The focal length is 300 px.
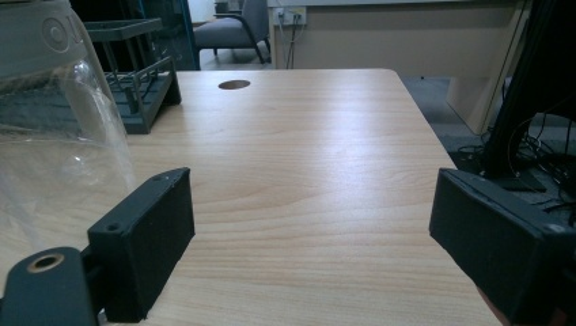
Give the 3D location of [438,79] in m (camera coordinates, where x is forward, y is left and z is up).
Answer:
(2.507, -1.285, 0.710)

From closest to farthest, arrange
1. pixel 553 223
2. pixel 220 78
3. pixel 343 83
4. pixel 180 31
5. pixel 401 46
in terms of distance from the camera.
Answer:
pixel 553 223
pixel 343 83
pixel 220 78
pixel 401 46
pixel 180 31

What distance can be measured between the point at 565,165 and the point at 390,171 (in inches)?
60.81

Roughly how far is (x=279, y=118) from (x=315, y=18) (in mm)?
1313

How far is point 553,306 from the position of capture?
0.063 metres

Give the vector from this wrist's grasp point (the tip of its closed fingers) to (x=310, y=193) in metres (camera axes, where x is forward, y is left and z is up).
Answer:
(0.102, -0.008, -0.016)

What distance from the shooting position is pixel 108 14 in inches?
50.26

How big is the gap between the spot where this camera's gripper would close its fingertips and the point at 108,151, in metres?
0.080

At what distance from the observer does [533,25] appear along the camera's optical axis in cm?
102.8

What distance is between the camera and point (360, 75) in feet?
1.532

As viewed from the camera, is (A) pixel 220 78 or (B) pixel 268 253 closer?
(B) pixel 268 253

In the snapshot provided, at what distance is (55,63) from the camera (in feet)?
0.288

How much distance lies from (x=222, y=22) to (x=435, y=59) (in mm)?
2303

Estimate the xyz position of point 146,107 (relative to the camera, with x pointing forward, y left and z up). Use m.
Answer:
(0.319, 0.153, 0.059)

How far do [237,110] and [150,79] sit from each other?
0.109 meters

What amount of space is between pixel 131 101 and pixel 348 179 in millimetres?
246

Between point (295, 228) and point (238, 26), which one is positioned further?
point (238, 26)

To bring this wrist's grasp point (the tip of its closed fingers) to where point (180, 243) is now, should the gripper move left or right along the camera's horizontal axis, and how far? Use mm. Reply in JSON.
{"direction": "left", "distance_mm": 40}

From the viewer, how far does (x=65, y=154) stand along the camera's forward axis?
0.330 ft

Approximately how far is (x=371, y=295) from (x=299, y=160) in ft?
0.434

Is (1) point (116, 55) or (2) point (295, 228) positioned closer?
(2) point (295, 228)

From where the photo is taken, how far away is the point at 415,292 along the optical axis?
0.470 feet

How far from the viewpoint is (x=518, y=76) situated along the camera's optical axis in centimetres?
109.1

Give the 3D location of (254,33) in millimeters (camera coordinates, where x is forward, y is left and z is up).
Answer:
(3263, 362, 1434)

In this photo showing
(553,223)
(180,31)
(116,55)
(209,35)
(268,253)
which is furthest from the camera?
(209,35)

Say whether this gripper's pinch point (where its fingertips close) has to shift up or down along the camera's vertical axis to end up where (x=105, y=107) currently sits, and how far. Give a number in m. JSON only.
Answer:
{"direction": "up", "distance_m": 0.027}

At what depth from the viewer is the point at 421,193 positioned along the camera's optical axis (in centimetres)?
20.9
